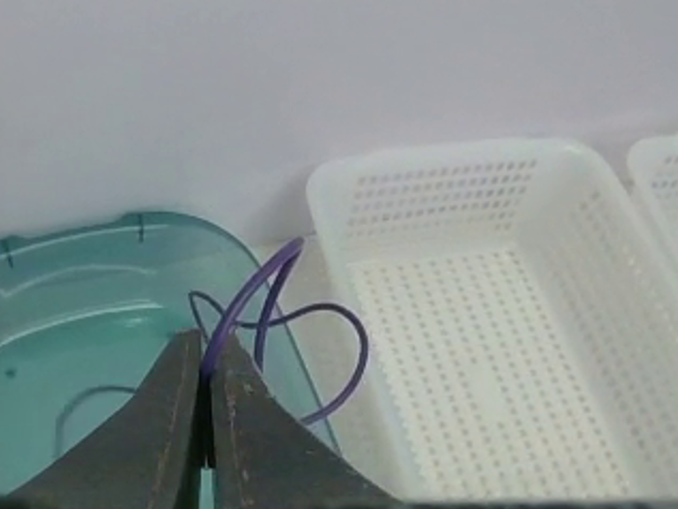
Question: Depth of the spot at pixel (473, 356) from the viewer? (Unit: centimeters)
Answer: Roughly 71.7 centimeters from the viewpoint.

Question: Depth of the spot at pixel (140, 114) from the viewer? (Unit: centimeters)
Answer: Roughly 53.1 centimeters from the viewpoint.

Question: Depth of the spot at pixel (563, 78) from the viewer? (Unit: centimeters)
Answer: Roughly 68.8 centimeters from the viewpoint.

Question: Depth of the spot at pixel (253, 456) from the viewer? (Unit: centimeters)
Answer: Roughly 8.8 centimeters from the viewpoint.

